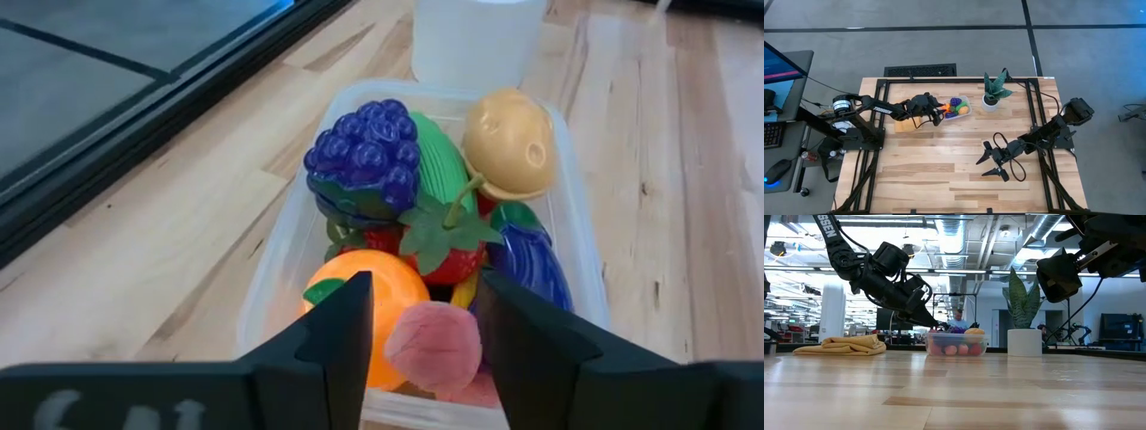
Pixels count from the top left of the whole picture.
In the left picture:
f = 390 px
Prompt: Pick the nearer of the point at (599,73) and the strawberry near (442,243).
[1] the strawberry near (442,243) [2] the point at (599,73)
Response: 1

Prompt: Pick the nearer of the point at (240,248) and the point at (435,56).
[1] the point at (435,56) [2] the point at (240,248)
Response: 2

Prompt: Pick the nearer of the point at (561,38) and the point at (652,121).
[1] the point at (561,38) [2] the point at (652,121)
Response: 2

Prompt: Pick the nearer of the point at (132,252) and the point at (402,152).
[1] the point at (402,152) [2] the point at (132,252)
Response: 1

Prompt: What's the straight distance from the strawberry near (442,243) over to the point at (240,248)?
[1] 58 mm [2] 28 mm [3] 14 mm [4] 118 mm
Response: 4

Prompt: What is the direct line distance between the point at (599,73) and the point at (132,252)?
[1] 375 mm [2] 240 mm [3] 153 mm [4] 98 mm
Response: 1

